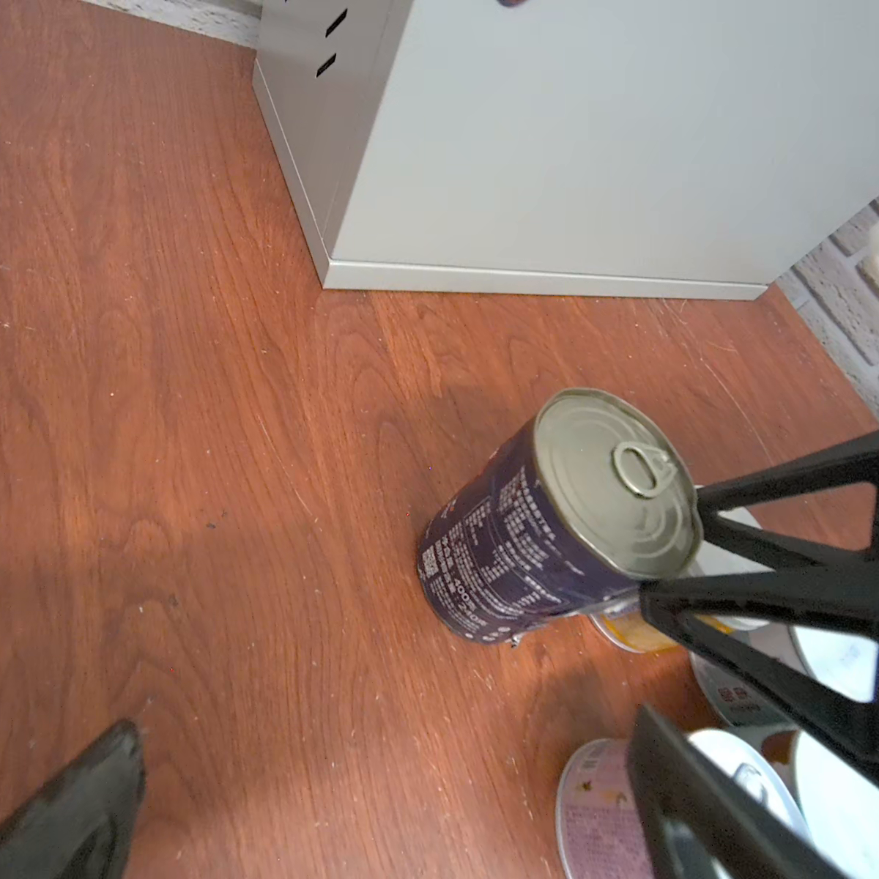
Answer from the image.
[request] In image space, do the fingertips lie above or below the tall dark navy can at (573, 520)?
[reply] Below.
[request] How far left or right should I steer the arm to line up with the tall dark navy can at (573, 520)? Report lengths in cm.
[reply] 6 centimeters to the right.
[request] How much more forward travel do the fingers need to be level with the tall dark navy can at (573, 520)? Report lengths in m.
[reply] 0.08 meters.
